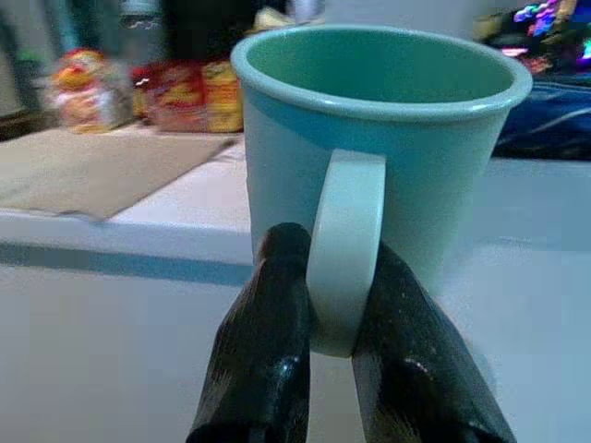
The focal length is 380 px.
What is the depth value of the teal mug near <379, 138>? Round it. 8 centimeters
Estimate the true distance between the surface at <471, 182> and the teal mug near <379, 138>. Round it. 4 centimeters
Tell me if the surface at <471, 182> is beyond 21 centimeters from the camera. no
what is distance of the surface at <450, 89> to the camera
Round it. 14 centimeters
